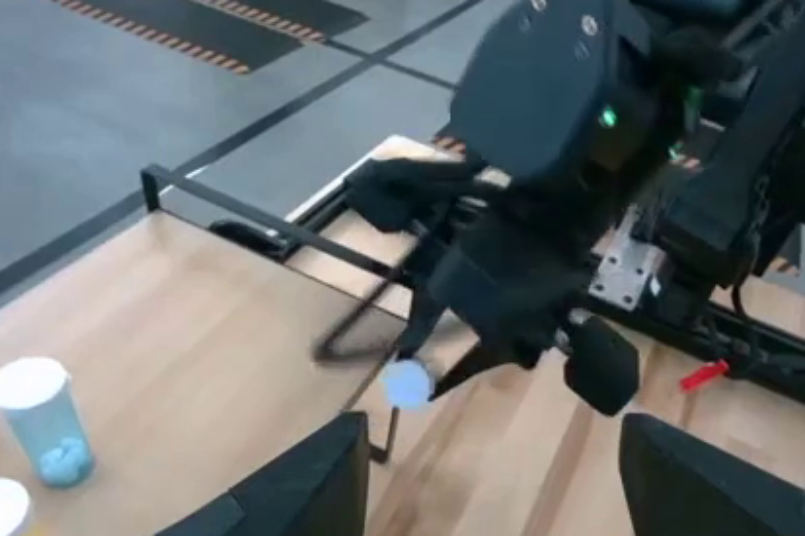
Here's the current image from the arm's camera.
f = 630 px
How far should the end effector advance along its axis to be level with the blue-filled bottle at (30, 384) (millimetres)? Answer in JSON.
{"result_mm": 125}
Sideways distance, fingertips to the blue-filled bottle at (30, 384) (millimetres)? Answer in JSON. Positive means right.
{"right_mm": -170}
